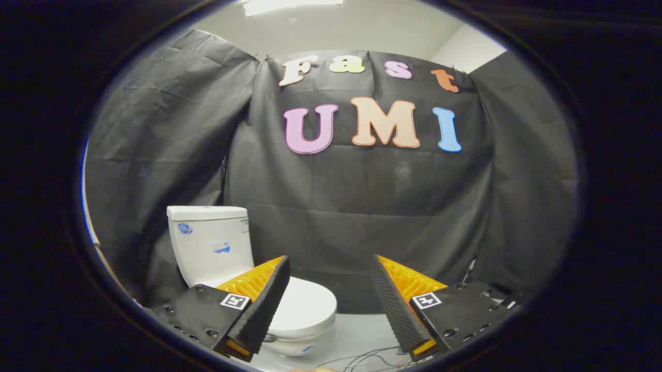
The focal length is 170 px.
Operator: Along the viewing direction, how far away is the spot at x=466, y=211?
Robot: 669 mm
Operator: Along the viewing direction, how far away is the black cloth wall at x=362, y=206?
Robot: 768 mm
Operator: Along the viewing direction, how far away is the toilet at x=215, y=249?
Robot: 492 mm
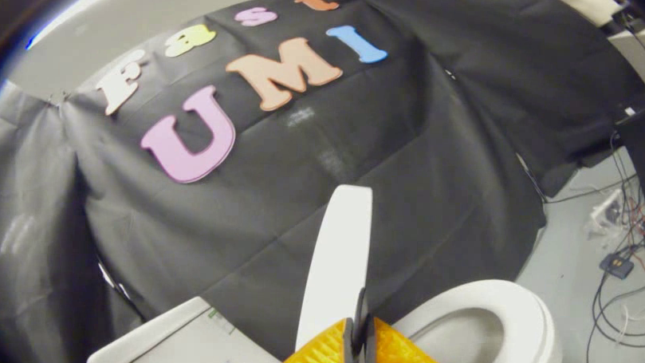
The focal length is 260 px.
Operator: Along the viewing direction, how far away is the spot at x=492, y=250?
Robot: 798 mm
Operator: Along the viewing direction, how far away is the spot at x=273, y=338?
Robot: 610 mm
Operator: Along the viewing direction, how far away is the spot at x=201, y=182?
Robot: 721 mm
